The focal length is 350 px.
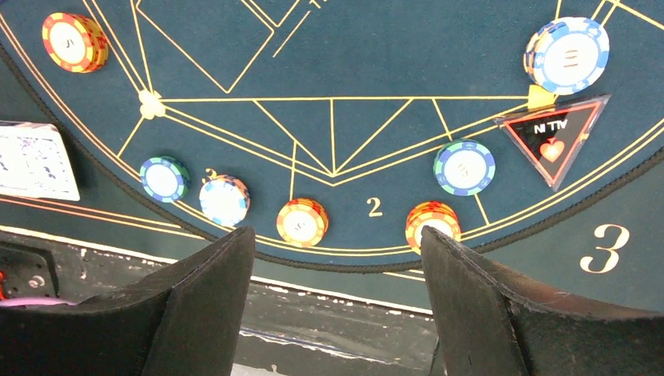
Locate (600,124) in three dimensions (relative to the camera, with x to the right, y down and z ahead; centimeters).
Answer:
(18.1, -4.3, 22.8)

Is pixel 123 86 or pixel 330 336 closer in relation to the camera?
pixel 123 86

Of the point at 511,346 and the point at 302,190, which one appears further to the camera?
the point at 302,190

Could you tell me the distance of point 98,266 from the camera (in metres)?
0.369

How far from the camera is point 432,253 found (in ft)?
0.426

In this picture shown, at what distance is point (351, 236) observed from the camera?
296mm

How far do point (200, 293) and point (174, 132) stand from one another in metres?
0.232

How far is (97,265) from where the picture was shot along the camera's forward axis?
1.213ft

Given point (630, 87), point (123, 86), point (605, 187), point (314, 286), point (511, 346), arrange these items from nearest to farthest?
point (511, 346) → point (630, 87) → point (605, 187) → point (123, 86) → point (314, 286)

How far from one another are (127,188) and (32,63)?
12.3 centimetres

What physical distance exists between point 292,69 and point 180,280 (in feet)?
0.651

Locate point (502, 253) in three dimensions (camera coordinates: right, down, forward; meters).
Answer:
(0.139, 0.053, 0.279)

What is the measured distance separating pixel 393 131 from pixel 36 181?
32.3 centimetres

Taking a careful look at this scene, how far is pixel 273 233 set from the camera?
0.308 m

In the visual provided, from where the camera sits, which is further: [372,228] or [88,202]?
[88,202]

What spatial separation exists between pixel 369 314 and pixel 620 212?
22.0 cm

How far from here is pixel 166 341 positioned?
7.4 centimetres

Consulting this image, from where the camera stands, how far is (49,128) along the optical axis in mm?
298

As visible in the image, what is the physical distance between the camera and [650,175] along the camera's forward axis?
23.5 centimetres

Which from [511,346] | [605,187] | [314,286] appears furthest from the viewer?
[314,286]

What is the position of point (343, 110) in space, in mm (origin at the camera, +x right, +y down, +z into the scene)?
(9, -57, 257)

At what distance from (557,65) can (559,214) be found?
4.48 inches

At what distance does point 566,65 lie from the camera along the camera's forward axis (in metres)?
0.201
